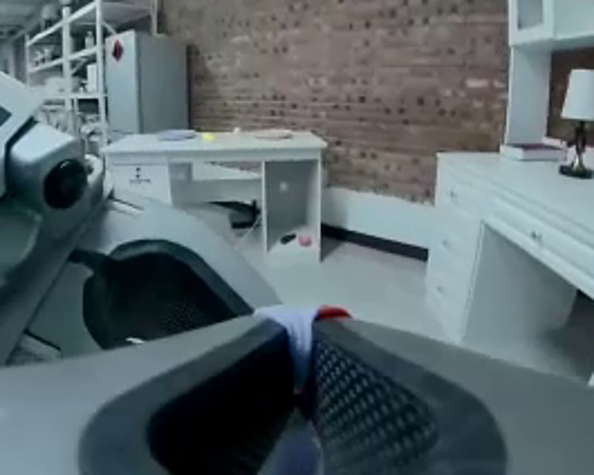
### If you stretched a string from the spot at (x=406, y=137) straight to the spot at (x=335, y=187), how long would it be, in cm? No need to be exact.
62 centimetres

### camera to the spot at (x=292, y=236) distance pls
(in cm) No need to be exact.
211 centimetres

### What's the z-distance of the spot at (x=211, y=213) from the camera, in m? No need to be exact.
2.75 metres

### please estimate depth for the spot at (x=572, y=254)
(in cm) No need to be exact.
70 centimetres

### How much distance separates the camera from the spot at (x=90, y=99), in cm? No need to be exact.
294 centimetres

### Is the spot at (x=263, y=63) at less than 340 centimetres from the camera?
Yep

